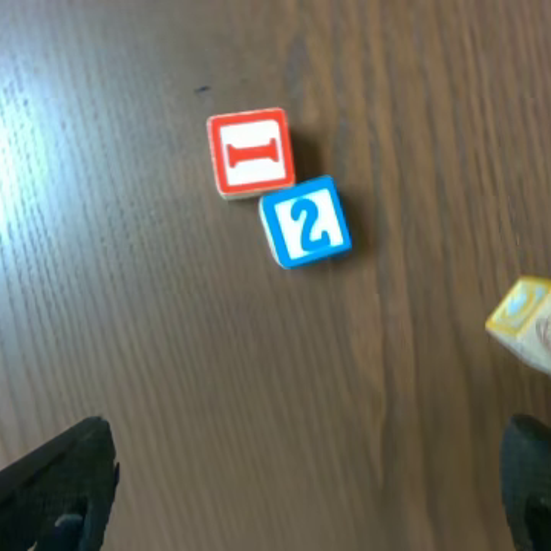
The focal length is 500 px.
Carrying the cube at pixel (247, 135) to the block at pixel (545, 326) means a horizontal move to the right in the frame.
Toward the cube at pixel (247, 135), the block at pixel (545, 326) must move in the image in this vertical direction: up.
